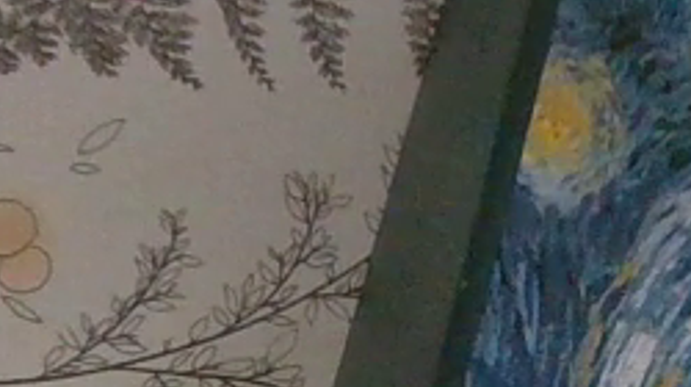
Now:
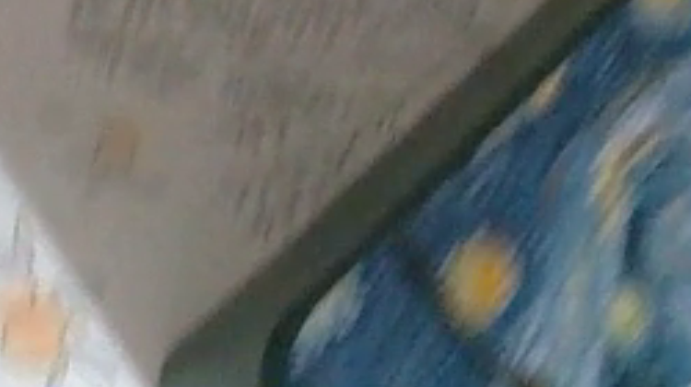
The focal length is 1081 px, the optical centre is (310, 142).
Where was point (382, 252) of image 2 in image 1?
moved
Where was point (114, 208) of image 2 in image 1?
out of view
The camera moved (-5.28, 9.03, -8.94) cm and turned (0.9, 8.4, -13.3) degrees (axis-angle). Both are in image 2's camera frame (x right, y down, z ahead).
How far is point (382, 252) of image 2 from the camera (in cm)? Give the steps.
Same point in image 1: it moved, so can't triangulate
Depth ~ 16.3 cm
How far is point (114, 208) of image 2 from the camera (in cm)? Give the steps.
Same point in image 1: out of view, so can't triangulate
Depth ~ 22.6 cm
